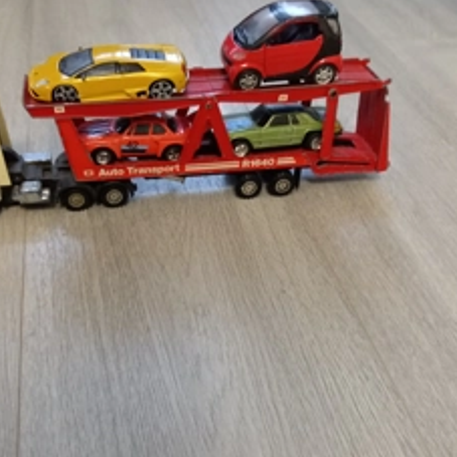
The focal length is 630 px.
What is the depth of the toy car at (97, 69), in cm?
41.4
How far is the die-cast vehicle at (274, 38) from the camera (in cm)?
42.6
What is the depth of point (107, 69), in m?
0.40
